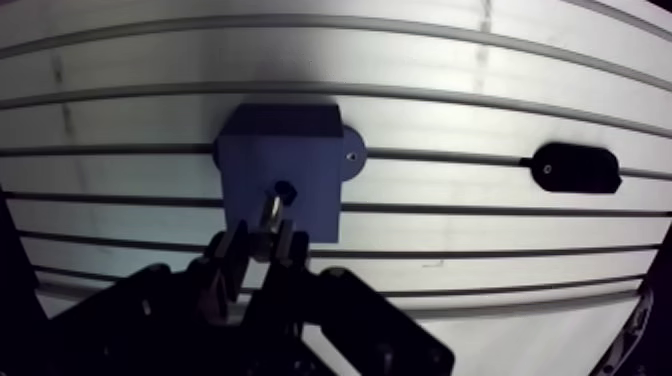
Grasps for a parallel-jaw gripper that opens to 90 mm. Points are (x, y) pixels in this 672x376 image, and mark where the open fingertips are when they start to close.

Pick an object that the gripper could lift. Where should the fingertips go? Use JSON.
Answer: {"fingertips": [[572, 196], [584, 142]]}

